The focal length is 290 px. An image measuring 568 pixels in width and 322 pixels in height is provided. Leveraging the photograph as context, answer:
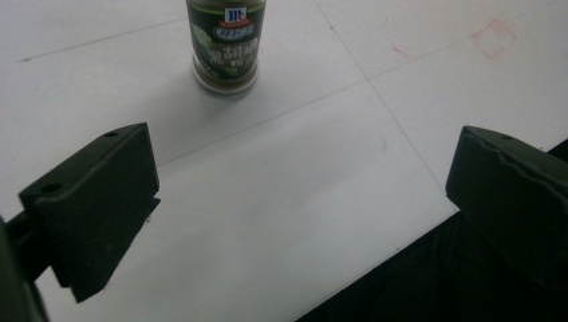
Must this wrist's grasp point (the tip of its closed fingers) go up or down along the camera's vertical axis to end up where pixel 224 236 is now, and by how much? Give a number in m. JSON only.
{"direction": "down", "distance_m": 0.045}

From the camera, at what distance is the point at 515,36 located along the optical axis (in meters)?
0.26

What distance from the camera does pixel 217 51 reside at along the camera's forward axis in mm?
149

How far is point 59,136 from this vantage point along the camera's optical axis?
0.16 m

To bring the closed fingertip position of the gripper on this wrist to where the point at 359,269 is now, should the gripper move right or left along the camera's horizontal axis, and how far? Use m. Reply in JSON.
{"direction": "right", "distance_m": 0.038}

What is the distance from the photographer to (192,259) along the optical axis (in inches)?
5.88

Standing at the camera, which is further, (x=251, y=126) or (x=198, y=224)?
(x=251, y=126)

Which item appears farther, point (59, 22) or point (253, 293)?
point (59, 22)

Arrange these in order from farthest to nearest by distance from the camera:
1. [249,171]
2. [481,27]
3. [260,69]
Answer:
1. [481,27]
2. [260,69]
3. [249,171]

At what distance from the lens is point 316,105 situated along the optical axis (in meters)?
0.20

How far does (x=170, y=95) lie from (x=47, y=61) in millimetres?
74

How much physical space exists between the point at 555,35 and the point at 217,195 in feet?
1.09

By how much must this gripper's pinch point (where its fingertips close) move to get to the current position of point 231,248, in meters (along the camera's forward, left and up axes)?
(0.047, 0.033, -0.051)

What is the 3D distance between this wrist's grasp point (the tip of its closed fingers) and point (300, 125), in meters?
0.08

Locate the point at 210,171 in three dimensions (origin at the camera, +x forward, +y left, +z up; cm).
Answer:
(16.7, 4.2, -0.6)

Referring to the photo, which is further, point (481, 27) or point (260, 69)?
point (481, 27)

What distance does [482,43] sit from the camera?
0.24m

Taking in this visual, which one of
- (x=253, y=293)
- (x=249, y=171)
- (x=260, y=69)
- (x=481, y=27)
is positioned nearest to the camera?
(x=253, y=293)

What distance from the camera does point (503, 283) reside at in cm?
17.5

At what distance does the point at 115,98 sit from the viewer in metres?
0.17

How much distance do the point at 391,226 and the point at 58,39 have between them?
0.23 m

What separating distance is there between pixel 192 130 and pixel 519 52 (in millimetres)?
279

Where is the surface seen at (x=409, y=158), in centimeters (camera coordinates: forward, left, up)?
(19.4, -8.4, 0.2)

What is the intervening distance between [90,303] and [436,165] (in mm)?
213

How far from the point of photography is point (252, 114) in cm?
18.4

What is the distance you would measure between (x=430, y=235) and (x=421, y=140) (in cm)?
6.4

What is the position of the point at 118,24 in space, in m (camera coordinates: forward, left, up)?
(0.189, 0.109, 0.089)
